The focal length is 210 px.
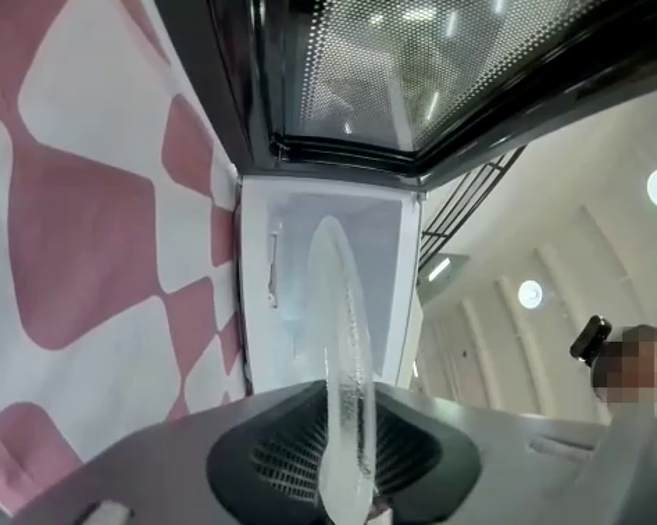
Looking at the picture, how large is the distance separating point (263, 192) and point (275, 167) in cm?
4.5

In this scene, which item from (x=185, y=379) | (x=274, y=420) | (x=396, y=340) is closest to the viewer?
(x=274, y=420)

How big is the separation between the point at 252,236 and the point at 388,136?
18.2cm

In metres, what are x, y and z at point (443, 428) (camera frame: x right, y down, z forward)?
(0.039, 0.057, 0.053)

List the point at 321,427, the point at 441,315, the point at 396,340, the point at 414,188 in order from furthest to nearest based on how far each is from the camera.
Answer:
the point at 441,315
the point at 396,340
the point at 414,188
the point at 321,427

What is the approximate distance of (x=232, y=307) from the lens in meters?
0.258

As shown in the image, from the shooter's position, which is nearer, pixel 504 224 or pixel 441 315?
pixel 504 224

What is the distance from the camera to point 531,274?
353.8cm

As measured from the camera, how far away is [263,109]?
0.428 ft

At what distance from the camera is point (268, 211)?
246 mm

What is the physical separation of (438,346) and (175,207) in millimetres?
6822

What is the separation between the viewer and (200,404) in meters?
0.136

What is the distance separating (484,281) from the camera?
4632 mm

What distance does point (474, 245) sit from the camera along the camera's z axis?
3750 mm

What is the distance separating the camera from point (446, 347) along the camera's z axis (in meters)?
5.230

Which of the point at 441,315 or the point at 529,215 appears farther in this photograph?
the point at 441,315

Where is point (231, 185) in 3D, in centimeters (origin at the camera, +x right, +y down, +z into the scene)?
(-11.6, -9.3, 23.5)

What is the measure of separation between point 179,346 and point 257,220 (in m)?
0.163

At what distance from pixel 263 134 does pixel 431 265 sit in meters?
4.905

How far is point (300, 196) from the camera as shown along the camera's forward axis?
25.5 cm

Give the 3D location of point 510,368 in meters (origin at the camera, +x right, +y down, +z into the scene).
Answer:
(4.158, 2.372, 3.428)

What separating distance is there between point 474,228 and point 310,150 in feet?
13.864

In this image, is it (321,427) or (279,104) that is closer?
(321,427)
